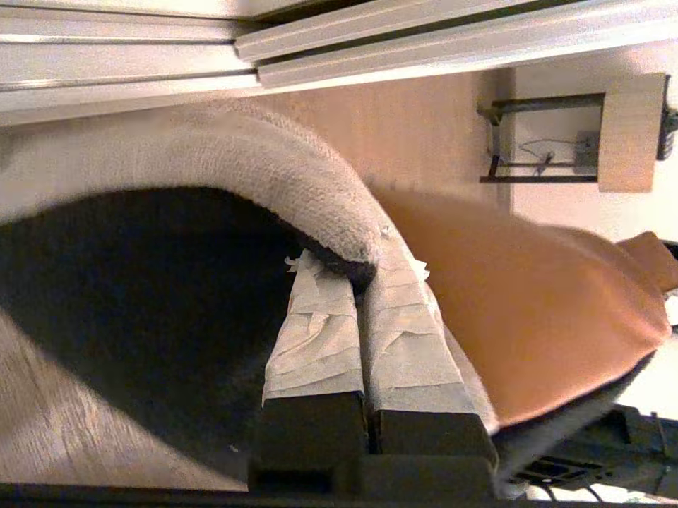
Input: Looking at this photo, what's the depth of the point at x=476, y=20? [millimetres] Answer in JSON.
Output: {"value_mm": 443}
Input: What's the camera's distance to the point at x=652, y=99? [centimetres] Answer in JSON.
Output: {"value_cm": 148.8}
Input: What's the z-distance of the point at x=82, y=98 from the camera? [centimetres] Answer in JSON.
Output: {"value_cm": 44.5}
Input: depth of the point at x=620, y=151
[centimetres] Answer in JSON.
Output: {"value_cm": 152.9}
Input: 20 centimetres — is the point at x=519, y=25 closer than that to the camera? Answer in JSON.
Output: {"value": false}
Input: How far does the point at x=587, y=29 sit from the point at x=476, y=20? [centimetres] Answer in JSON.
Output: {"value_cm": 9.8}
